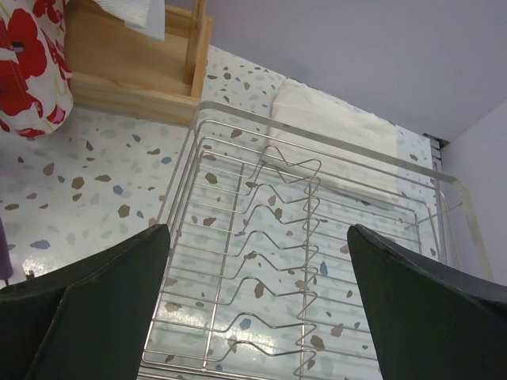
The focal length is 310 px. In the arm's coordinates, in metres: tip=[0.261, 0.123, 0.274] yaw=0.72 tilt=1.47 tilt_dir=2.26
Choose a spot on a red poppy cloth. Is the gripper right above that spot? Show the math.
Red poppy cloth: at (36, 96)
Going straight down, the gripper lands at: (199, 331)
Gap right in the picture ~ -0.189 m
Gap up in the picture ~ 0.174 m
Picture right, in the arm's axes = (cos(yaw), sin(yaw)) = (cos(0.72), sin(0.72)) = (0.752, 0.659)
Picture up, in the arm's axes = (-sin(yaw), cos(yaw)) = (-0.659, 0.752)
Move = gap right * picture right + gap up * picture up = -0.189 * (0.752, 0.659) + 0.174 * (-0.659, 0.752) = (-0.257, 0.006) m
Target = tip + move = (0.261, 0.123) + (-0.257, 0.006) = (0.004, 0.129) m
Length of the move = sqrt((-0.257)**2 + 0.006**2) = 0.257 m
Lined up (within 0.02 m)? 0.257 >= 0.02, so no
